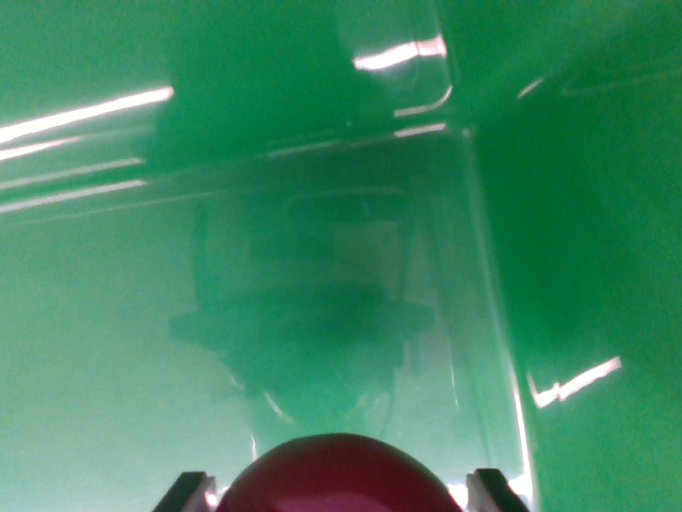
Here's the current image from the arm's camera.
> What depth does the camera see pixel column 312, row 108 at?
Approximately 21 centimeters.
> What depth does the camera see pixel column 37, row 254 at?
Approximately 21 centimeters.
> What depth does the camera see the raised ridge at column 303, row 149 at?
Approximately 21 centimeters.
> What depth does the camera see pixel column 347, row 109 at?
Approximately 21 centimeters.
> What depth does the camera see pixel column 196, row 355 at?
Approximately 22 centimeters.
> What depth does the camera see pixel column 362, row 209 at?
Approximately 22 centimeters.
